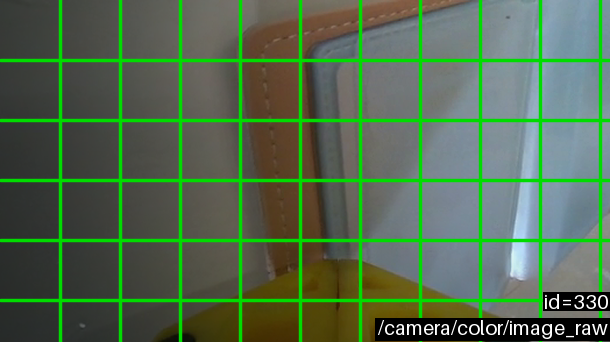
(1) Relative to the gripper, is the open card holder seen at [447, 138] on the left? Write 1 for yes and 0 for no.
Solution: 0
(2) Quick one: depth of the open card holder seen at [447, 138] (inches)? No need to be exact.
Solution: 4 in
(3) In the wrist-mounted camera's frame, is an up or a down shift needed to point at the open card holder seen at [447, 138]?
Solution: up
